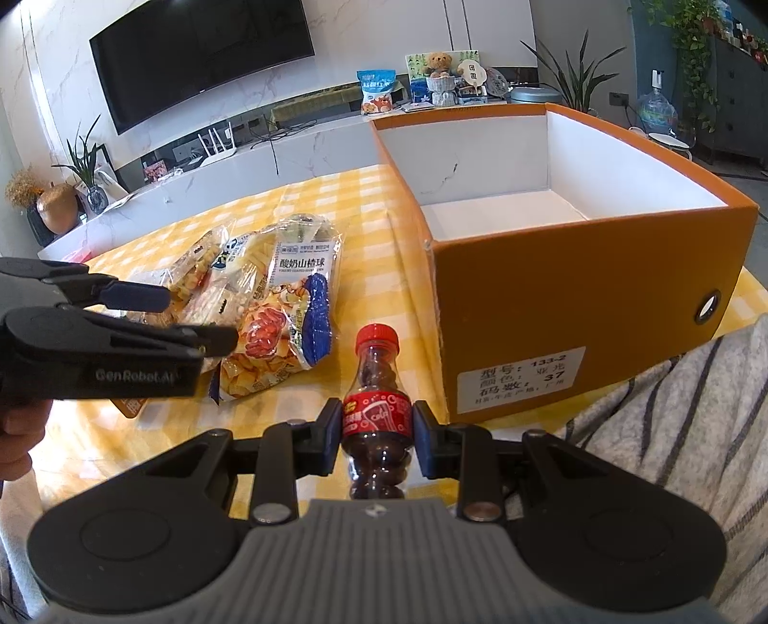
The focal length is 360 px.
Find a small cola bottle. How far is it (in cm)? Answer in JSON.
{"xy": [378, 384], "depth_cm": 13.2}
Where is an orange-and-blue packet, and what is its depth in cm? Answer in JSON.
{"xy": [283, 331], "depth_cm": 22.1}
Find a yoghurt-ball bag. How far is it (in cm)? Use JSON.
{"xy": [303, 259], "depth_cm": 28.0}
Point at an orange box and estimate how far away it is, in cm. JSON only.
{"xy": [576, 298], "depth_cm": 13.4}
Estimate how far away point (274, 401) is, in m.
0.226
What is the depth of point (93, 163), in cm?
148.4
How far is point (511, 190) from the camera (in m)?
0.392
